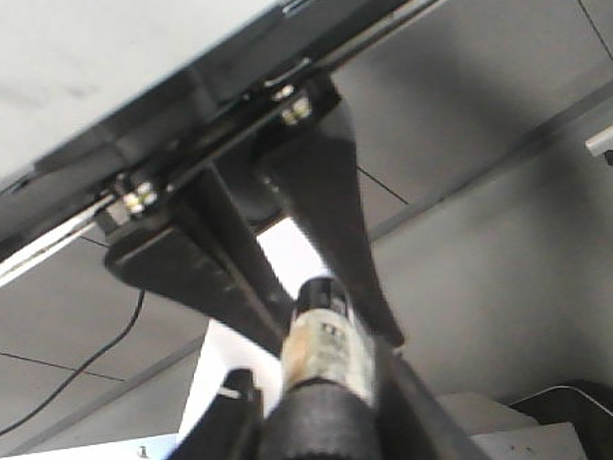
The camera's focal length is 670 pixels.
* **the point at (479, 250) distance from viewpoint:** 46 in.
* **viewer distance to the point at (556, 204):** 44 in.
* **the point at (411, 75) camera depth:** 37 in.
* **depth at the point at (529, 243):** 44 in.
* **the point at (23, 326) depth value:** 49 in.
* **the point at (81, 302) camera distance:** 48 in.
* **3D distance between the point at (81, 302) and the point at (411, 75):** 28 in.
